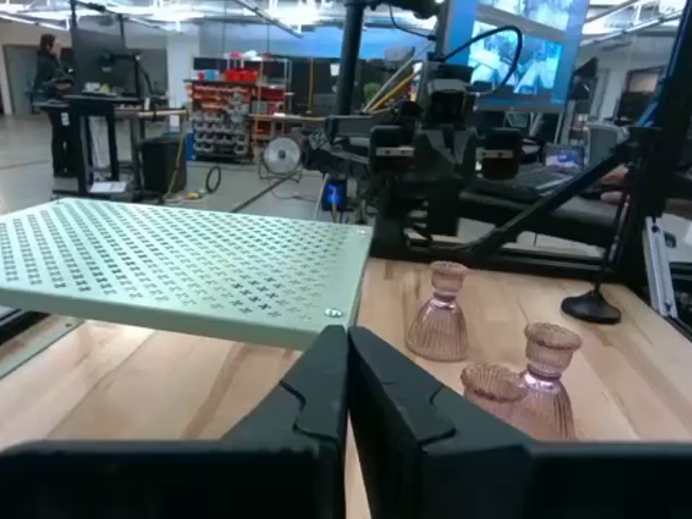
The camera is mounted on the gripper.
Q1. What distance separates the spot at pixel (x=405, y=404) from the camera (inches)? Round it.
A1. about 3 in

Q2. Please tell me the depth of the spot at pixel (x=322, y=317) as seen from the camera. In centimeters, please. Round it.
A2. about 24 cm

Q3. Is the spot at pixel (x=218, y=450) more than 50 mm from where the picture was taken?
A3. no

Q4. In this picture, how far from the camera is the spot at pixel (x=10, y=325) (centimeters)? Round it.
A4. about 46 cm

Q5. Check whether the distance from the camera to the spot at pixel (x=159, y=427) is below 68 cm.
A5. yes

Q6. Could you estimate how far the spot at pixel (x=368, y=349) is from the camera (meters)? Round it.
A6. about 0.09 m

